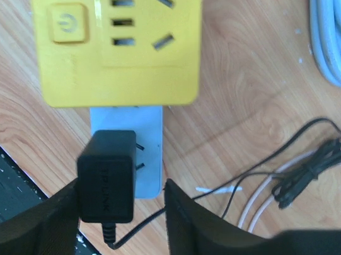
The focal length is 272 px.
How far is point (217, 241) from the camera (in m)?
0.06
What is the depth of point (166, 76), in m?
0.10
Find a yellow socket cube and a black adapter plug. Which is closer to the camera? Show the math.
Yellow socket cube: pixel (118, 51), depth ≈ 9.6 cm
Black adapter plug: pixel (106, 177), depth ≈ 12.2 cm
Compare the depths: 9.6 < 12.2
Answer: yellow socket cube
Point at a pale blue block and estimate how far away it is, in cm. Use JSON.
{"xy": [147, 158], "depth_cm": 17.0}
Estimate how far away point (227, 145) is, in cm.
19.3
